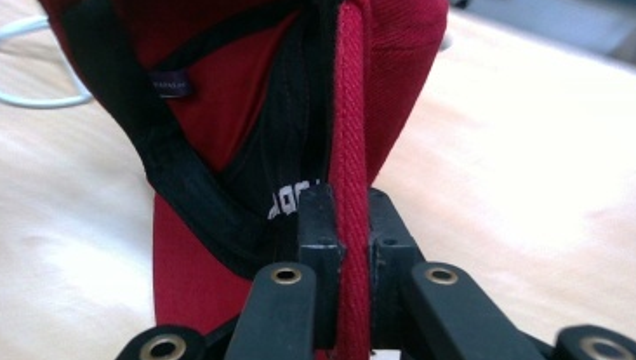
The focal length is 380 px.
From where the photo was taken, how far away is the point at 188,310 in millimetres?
198

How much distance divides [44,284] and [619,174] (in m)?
0.425

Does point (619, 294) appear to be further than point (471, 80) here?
No

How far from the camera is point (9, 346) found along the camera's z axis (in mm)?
181

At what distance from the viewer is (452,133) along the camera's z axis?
0.327m

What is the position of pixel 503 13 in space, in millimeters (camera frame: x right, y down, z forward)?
(830, -749, 1734)

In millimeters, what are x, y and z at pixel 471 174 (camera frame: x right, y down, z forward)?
(120, -4, 299)

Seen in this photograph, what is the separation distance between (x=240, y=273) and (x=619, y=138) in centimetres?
36.2

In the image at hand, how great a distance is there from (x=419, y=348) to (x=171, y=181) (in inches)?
6.52

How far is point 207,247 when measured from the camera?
20.8 centimetres

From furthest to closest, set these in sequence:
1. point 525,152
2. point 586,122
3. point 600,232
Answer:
point 586,122
point 525,152
point 600,232

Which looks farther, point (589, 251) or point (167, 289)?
point (589, 251)

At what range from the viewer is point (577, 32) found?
1707 millimetres

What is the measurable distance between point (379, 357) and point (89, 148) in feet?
0.790

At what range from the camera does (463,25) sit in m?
0.454

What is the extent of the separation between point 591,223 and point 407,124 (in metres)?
0.156

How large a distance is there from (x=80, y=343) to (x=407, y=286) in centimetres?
19.0

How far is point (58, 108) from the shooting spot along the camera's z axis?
0.289 meters

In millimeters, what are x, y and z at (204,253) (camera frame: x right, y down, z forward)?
(-64, 41, 209)

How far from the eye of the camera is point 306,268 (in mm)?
73

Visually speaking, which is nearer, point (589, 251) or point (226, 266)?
point (226, 266)

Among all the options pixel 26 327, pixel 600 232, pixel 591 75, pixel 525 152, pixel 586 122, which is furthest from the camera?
pixel 591 75

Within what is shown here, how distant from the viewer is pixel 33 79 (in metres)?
0.307
